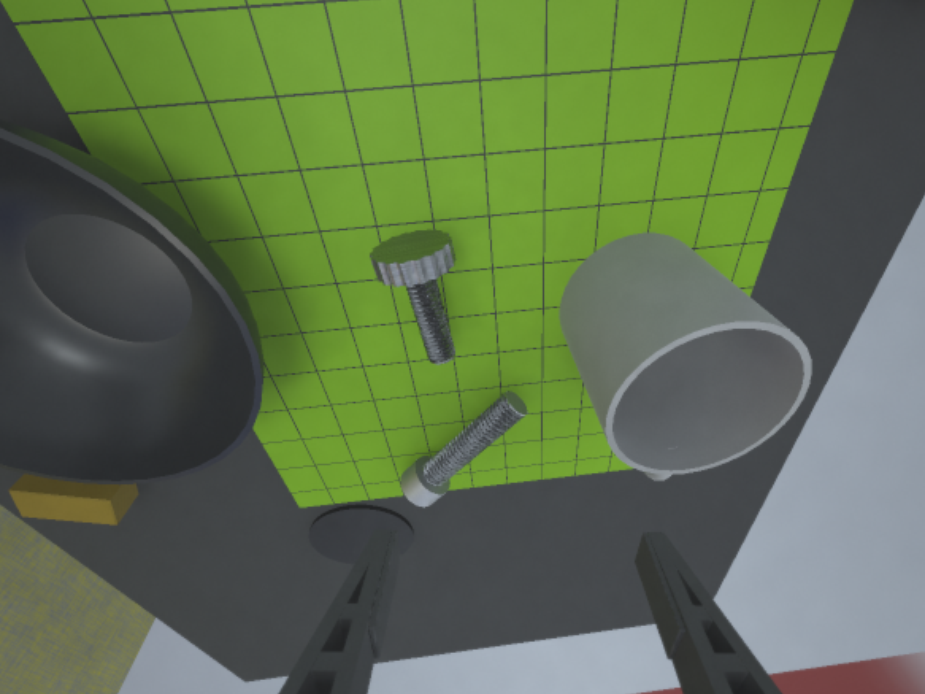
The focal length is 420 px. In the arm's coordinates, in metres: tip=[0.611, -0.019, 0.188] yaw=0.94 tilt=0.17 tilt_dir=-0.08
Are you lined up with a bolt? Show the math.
Bolt: at (421, 266)
Where the gripper would land: (481, 294)
Gap right in the picture ≈ -0.028 m
Gap up in the picture ≈ 0.034 m
Picture right, in the arm's axes = (cos(yaw), sin(yaw)) = (cos(0.94), sin(0.94)) = (0.590, 0.808)
Picture up, in the arm's axes = (-sin(yaw), cos(yaw)) = (-0.808, 0.590)
Move = gap right · picture right + gap up · picture up = -0.028 · (0.590, 0.808) + 0.034 · (-0.808, 0.590) = (-0.044, -0.003) m
Target = tip + move = (0.611, -0.019) + (-0.044, -0.003) = (0.567, -0.022) m
Length of the move = √((-0.044)² + (-0.003)²) = 0.044 m
Lined up (within 0.02 m)? 0.044 ≥ 0.02, so no
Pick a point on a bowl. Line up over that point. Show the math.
Bowl: at (107, 324)
Where the gripper would land: (481, 294)
Gap right in the picture ≈ -0.196 m
Gap up in the picture ≈ -0.010 m
Picture right, in the arm's axes = (cos(yaw), sin(yaw)) = (cos(0.94), sin(0.94)) = (0.590, 0.808)
Picture up, in the arm's axes = (-sin(yaw), cos(yaw)) = (-0.808, 0.590)
Move = gap right · picture right + gap up · picture up = -0.196 · (0.590, 0.808) + (-0.010) · (-0.808, 0.590) = (-0.108, -0.164) m
Target = tip + move = (0.611, -0.019) + (-0.108, -0.164) = (0.503, -0.183) m
Length of the move = √((-0.108)² + (-0.164)²) = 0.196 m
Lined up before moving (within 0.02 m)? 0.196 ≥ 0.02, so no
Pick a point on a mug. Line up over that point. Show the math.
Mug: at (694, 381)
Where the gripper would land: (481, 294)
Gap right in the picture ≈ 0.117 m
Gap up in the picture ≈ -0.036 m
Picture right, in the arm's axes = (cos(yaw), sin(yaw)) = (cos(0.94), sin(0.94)) = (0.590, 0.808)
Picture up, in the arm's axes = (-sin(yaw), cos(yaw)) = (-0.808, 0.590)
Move = gap right · picture right + gap up · picture up = 0.117 · (0.590, 0.808) + (-0.036) · (-0.808, 0.590) = (0.098, 0.073) m
Target = tip + move = (0.611, -0.019) + (0.098, 0.073) = (0.709, 0.054) m
Length of the move = √(0.098² + 0.073²) = 0.122 m
Lined up before moving (within 0.02 m)? 0.122 ≥ 0.02, so no
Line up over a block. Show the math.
Block: at (72, 499)
Where the gripper would land: (481, 294)
Gap right in the picture ≈ -0.261 m
Gap up in the picture ≈ -0.125 m
Picture right, in the arm's axes = (cos(yaw), sin(yaw)) = (cos(0.94), sin(0.94)) = (0.590, 0.808)
Picture up, in the arm's axes = (-sin(yaw), cos(yaw)) = (-0.808, 0.590)
Move = gap right · picture right + gap up · picture up = -0.261 · (0.590, 0.808) + (-0.125) · (-0.808, 0.590) = (-0.053, -0.285) m
Target = tip + move = (0.611, -0.019) + (-0.053, -0.285) = (0.558, -0.304) m
Length of the move = √((-0.053)² + (-0.285)²) = 0.290 m
Lined up before moving (within 0.02 m)? 0.290 ≥ 0.02, so no
